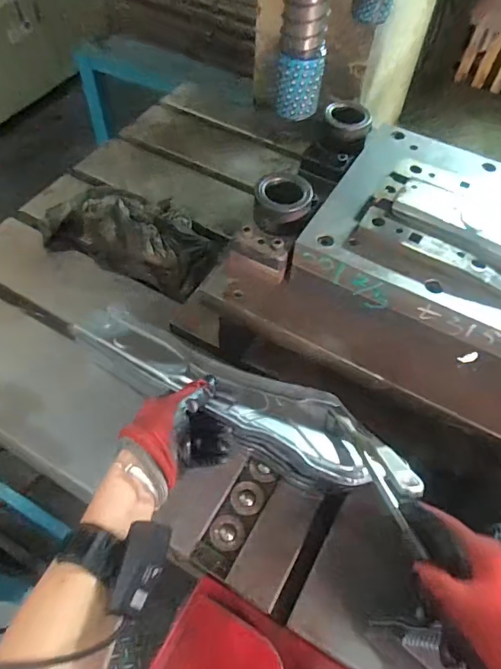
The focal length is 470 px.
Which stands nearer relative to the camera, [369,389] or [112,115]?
[369,389]

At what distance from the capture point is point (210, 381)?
52.9 cm

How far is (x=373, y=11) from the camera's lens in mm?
555

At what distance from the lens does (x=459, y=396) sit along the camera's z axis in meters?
0.566

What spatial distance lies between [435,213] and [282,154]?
0.526 metres

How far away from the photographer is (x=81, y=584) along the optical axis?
366 millimetres

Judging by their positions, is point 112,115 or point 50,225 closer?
point 50,225

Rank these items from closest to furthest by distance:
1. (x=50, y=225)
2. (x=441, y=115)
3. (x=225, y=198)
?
(x=50, y=225)
(x=225, y=198)
(x=441, y=115)

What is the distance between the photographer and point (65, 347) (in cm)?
72.7

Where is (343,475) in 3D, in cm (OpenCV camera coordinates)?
(9.1, 13.8, 46.2)

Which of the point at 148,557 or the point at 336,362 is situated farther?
the point at 336,362

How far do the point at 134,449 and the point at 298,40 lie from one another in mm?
409

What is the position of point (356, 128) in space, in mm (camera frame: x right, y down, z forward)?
(152, -294, 672)

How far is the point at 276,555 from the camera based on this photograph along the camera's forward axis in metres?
0.585

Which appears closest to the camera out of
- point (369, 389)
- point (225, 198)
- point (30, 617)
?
point (30, 617)

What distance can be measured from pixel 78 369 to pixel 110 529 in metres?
0.357

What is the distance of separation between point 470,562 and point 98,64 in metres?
2.190

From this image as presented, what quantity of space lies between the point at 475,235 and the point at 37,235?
2.370ft

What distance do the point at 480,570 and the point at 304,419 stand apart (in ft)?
0.840

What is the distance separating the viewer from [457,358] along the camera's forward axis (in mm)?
561

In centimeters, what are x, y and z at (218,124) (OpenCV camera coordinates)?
(-7.3, -47.6, 106.7)

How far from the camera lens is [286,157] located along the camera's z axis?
39.28 inches

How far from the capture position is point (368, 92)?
3.247ft
